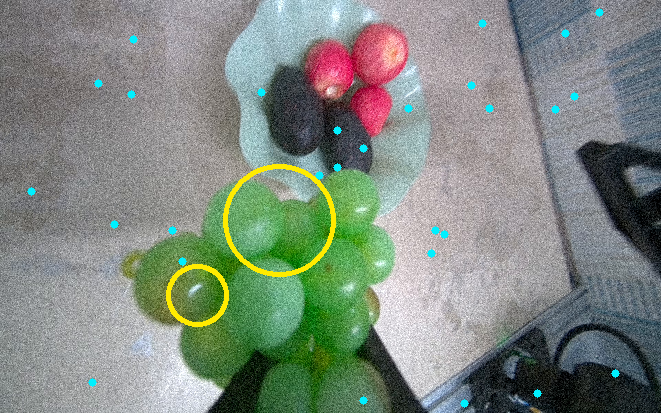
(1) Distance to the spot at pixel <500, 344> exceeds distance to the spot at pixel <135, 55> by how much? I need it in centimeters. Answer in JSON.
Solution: {"answer_cm": 15.2}
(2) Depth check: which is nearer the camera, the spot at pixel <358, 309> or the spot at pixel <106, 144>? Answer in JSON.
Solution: {"answer": "spot at pixel <358, 309>"}
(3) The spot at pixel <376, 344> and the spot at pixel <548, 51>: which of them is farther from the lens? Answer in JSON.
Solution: {"answer": "spot at pixel <548, 51>"}
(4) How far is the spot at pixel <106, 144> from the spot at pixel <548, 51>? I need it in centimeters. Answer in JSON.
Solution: {"answer_cm": 81.7}
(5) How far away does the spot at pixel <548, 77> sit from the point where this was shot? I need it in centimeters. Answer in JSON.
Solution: {"answer_cm": 52.4}
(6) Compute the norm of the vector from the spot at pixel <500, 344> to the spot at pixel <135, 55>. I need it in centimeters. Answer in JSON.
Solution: {"answer_cm": 60.9}
